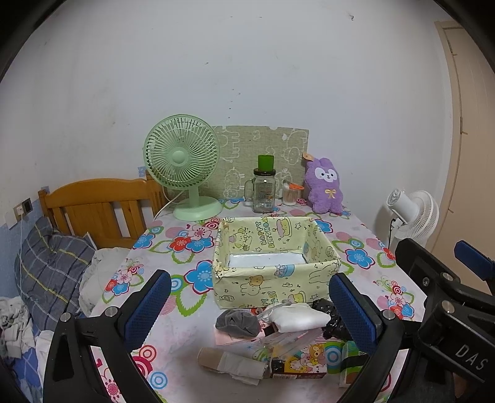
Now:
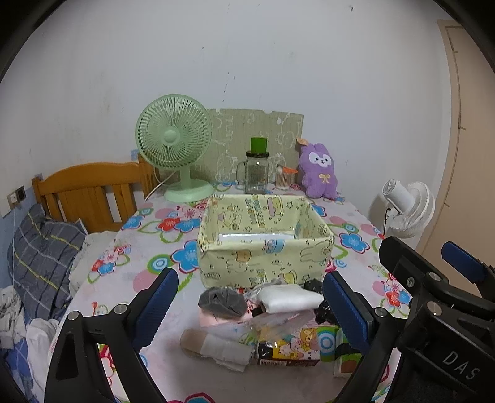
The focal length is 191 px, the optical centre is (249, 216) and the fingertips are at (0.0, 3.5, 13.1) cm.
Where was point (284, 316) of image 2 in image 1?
[295, 335]
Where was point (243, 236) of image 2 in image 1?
[253, 257]
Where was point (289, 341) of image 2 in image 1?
[299, 357]
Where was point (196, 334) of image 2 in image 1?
[213, 352]
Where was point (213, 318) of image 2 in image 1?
[228, 337]
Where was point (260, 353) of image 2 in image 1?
[273, 368]
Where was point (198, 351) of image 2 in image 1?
[215, 367]
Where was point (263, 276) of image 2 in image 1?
[274, 297]
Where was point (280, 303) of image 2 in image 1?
[291, 323]
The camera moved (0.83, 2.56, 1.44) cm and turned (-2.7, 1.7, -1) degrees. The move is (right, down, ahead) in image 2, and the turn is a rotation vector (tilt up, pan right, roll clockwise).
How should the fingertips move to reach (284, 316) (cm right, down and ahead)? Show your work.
Match in image 1: (295, 335)
Lens distortion: too large to triangulate
Depth by eye ≈ 20.3 cm
Right of the camera ≈ 4.2 cm
Down from the camera ≈ 11.9 cm
From the fingertips = (right, down, depth) - fingertips = (4.2, 11.9, 20.3) - (0.0, 3.5, 13.1) = (4.2, 8.4, 7.2) cm
Between the fingers? no
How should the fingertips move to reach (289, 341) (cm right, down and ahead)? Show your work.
Match in image 1: (299, 357)
Lens distortion: too large to triangulate
Depth by eye ≈ 18.9 cm
Right of the camera ≈ 4.8 cm
Down from the camera ≈ 14.8 cm
From the fingertips = (right, down, depth) - fingertips = (4.8, 14.8, 18.9) - (0.0, 3.5, 13.1) = (4.8, 11.3, 5.8) cm
Between the fingers? no
